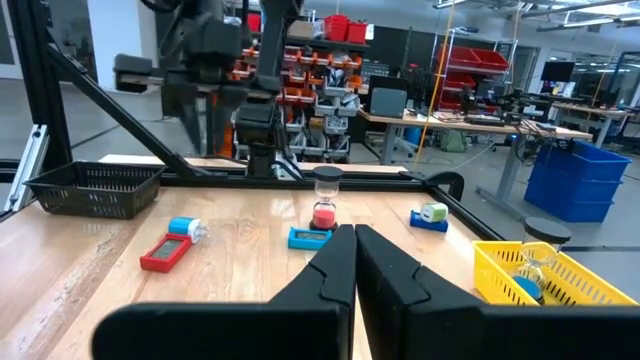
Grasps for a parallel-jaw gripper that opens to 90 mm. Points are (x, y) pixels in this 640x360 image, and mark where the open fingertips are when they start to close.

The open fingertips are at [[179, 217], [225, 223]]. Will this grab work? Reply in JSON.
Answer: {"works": false, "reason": "misses"}

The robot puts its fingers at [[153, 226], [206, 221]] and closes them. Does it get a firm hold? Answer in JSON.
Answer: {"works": false, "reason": "misses"}

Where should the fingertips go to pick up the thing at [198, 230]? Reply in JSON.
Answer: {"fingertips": [[159, 234], [192, 257]]}

